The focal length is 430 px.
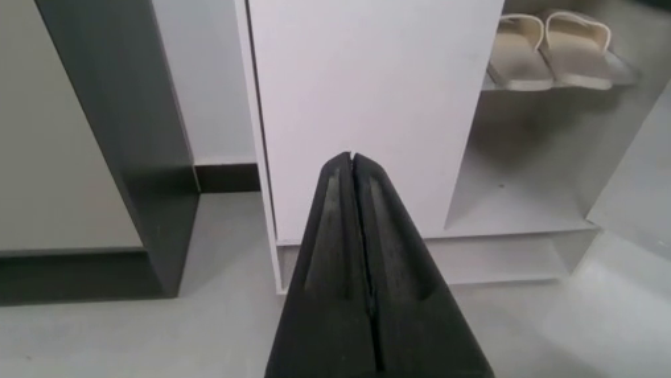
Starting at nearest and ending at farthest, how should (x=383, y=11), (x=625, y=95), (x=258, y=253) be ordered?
1. (x=383, y=11)
2. (x=625, y=95)
3. (x=258, y=253)

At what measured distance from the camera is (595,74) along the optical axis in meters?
0.518

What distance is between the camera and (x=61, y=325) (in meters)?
0.653

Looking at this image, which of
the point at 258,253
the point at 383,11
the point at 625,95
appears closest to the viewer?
the point at 383,11

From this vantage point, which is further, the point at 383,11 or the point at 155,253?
the point at 155,253

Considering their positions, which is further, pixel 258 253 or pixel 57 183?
pixel 258 253

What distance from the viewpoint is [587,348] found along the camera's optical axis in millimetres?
664

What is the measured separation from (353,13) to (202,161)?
525 mm

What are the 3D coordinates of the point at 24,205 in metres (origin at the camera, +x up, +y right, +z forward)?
(-0.021, -0.396, 0.528)

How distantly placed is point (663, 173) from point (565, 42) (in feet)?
0.676

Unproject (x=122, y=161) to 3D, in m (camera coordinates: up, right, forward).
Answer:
(0.034, -0.264, 0.521)

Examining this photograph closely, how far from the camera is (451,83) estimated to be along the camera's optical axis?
0.463 meters

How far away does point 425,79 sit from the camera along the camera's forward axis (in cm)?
45.7

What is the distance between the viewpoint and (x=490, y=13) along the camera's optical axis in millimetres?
415

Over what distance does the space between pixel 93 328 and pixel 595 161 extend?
79.3 cm

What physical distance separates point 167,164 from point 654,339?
807 millimetres

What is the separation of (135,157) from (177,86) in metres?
0.213

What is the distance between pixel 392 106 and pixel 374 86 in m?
0.034

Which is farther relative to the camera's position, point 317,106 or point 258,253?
point 258,253

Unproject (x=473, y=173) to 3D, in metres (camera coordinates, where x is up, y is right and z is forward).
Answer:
(0.025, 0.224, 0.714)

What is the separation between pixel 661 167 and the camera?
0.542 metres

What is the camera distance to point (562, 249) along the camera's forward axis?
0.718 meters

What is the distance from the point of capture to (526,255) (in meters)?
0.732
